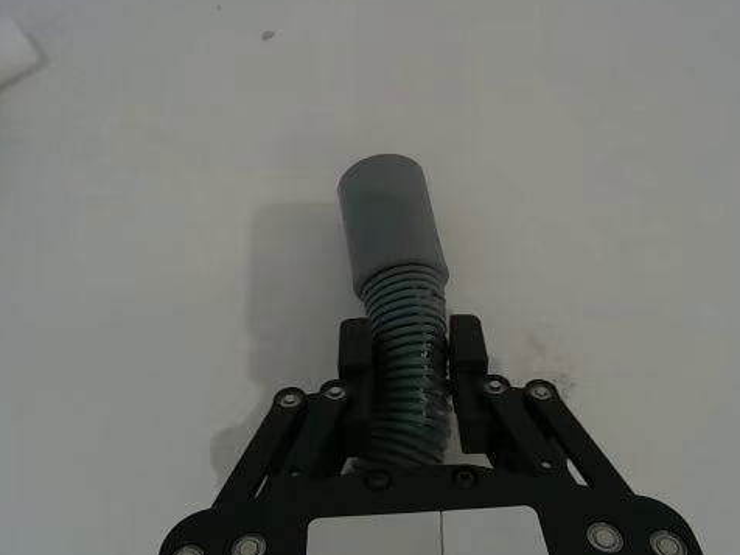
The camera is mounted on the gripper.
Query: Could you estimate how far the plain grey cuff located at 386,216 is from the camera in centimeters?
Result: 17.7 cm
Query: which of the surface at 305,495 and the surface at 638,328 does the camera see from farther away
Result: The surface at 638,328
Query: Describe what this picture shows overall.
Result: A black two-fingered gripper reaches in from the bottom of the view, with a grey ribbed hose between its jaws. The hose ends in a smooth grey cuff that points away from the gripper. Behind it is a plain pale surface with a few marks, and part of a white object shows at the upper left.
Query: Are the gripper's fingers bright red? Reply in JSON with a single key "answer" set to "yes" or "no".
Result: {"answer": "no"}
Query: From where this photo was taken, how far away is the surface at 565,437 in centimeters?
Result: 13.9 cm
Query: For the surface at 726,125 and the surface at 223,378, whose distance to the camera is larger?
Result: The surface at 726,125
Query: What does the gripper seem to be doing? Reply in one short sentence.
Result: It seems to be gripping or handling a flexible hose.
